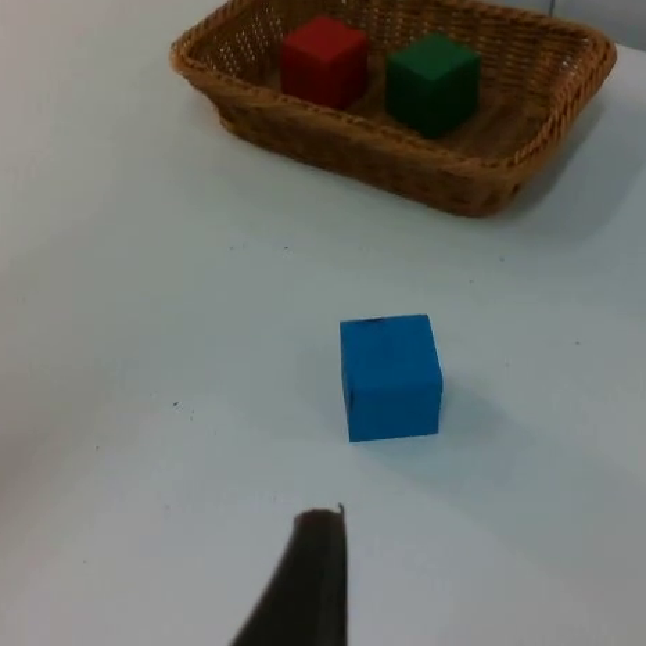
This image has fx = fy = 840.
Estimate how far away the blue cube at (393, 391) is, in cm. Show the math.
Physical span: about 6.6 cm
Edge pixels: (386, 318), (398, 436)
Apparent span = sqrt((398 - 386)^2 + (436 - 318)^2) = 119 px
Depth = focal length * physical span / apparent span = 840 * 6.6 / 119 = 46.6 cm
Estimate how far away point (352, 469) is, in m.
0.459
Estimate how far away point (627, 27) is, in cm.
75.0
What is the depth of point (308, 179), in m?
0.630
